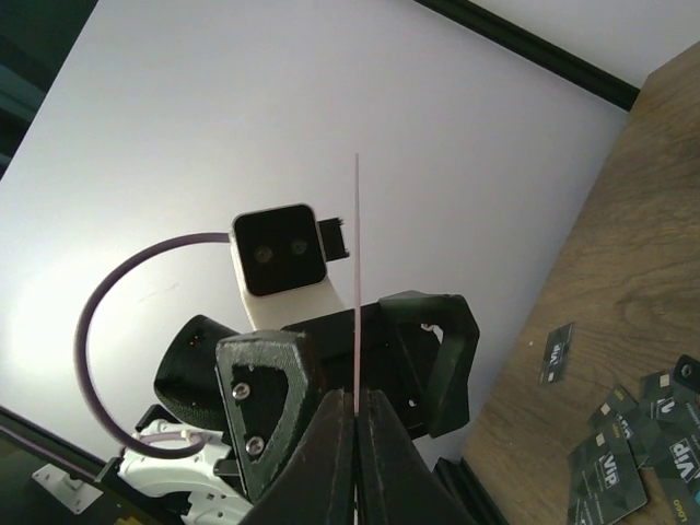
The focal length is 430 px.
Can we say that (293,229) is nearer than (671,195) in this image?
Yes

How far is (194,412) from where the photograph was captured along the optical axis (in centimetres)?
26.0

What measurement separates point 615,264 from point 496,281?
240 mm

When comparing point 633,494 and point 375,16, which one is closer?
point 633,494

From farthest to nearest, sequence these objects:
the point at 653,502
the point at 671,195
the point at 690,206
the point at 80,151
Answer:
the point at 80,151, the point at 671,195, the point at 690,206, the point at 653,502

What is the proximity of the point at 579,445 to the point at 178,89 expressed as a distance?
0.82 meters

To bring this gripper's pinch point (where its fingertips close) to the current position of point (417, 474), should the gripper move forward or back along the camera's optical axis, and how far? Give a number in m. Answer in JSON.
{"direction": "back", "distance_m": 0.035}

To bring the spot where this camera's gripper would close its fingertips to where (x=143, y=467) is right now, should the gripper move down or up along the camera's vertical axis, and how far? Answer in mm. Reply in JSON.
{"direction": "down", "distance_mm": 164}

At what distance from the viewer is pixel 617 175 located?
643 mm

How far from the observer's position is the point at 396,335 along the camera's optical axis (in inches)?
7.32

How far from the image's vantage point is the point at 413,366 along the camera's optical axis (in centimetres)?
17.9

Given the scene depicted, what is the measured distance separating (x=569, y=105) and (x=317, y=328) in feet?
2.57

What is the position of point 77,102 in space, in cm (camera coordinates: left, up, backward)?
(50.0, 29.6, -77.9)

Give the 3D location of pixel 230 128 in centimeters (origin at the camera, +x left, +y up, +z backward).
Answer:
(21.4, 24.4, -77.4)

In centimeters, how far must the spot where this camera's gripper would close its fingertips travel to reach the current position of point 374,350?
9.8

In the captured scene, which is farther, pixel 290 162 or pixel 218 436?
pixel 290 162

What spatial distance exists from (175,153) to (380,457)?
2.653ft

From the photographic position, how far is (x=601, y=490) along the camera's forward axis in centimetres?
37.8

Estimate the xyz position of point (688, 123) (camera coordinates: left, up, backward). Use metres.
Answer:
(-0.431, 0.176, -0.534)

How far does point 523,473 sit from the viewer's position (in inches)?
19.65

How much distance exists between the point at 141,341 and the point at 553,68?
887 millimetres

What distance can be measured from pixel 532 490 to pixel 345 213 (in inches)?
19.63

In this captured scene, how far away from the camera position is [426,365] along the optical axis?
179 millimetres

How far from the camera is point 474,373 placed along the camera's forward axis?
754 millimetres

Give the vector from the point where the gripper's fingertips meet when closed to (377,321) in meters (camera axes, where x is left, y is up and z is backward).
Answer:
(-0.012, 0.008, -0.099)

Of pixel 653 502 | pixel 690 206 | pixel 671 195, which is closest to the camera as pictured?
pixel 653 502

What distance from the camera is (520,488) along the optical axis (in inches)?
19.35
